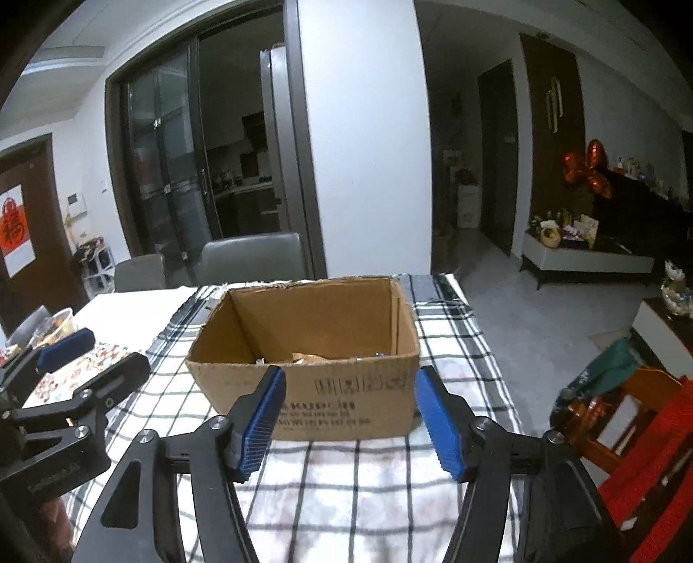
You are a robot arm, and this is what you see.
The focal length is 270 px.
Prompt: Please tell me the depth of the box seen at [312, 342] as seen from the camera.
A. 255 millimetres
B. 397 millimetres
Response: B. 397 millimetres

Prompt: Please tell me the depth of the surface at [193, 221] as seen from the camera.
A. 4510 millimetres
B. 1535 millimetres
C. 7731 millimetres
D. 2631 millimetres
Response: B. 1535 millimetres

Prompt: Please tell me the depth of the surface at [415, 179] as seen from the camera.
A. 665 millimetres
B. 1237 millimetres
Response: B. 1237 millimetres

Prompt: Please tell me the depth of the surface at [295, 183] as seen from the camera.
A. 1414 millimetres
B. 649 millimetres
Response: A. 1414 millimetres

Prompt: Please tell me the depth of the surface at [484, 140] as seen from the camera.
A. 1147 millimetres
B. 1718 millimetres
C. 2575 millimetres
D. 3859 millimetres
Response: C. 2575 millimetres

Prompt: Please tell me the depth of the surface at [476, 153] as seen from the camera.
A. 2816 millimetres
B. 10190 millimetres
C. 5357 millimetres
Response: A. 2816 millimetres

